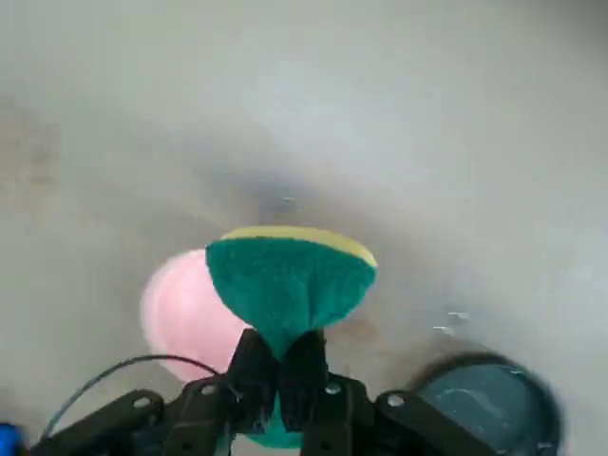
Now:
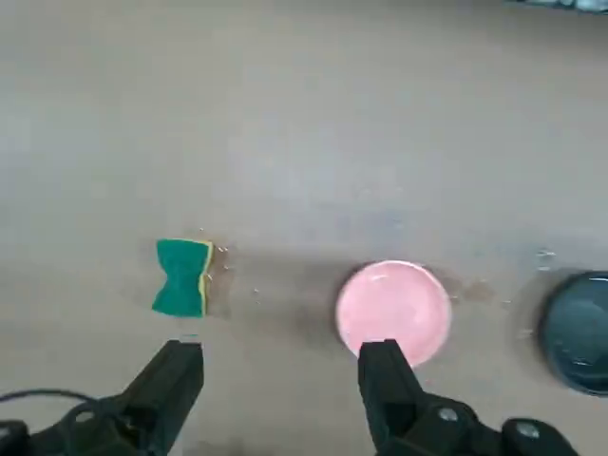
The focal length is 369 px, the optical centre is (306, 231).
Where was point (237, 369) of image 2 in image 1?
[33, 309]
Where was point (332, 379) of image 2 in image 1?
[146, 363]
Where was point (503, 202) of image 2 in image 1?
[437, 234]
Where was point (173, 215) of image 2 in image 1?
out of view
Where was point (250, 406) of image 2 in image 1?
[37, 356]
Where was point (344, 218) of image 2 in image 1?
[223, 174]
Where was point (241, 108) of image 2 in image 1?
out of view
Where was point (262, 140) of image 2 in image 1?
[146, 19]
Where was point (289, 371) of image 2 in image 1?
[96, 335]
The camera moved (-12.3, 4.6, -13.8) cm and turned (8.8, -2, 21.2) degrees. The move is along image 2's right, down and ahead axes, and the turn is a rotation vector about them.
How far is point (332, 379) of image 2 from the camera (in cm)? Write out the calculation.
In image 1: (146, 363)
Lens distortion: small
Without the rotation = (146, 363) rotated by (-8.8, 2, -21.2) degrees = (221, 480)
Shift in x = 221 - 332 = -111 px
Pixels from centre = 221 - 306 = -85 px
Depth = (focal length · move right - pixels from centre · move ahead) / shift = (369 · (-12.3) - (-85) · (-13.8)) / (-111) = (-4538.7 - 1173) / (-111) = -5711.7 / (-111) = 51.5 cm
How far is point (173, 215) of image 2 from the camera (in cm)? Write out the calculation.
In image 1: out of view, so can't triangulate
Estimated depth ≈ 50.0 cm
